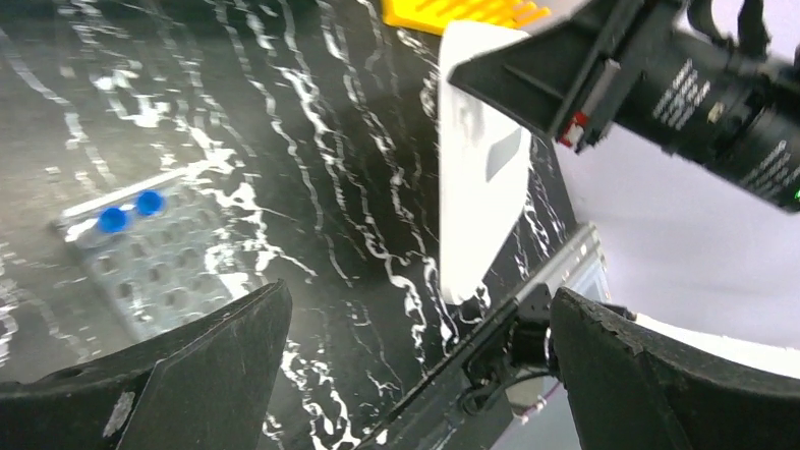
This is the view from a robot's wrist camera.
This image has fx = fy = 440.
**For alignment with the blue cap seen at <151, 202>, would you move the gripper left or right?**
left

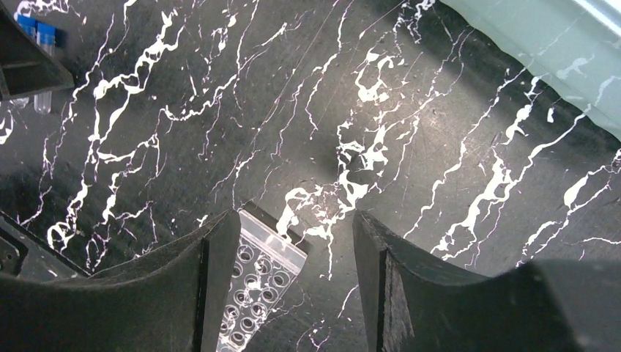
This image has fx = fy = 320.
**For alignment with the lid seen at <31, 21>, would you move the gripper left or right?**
left

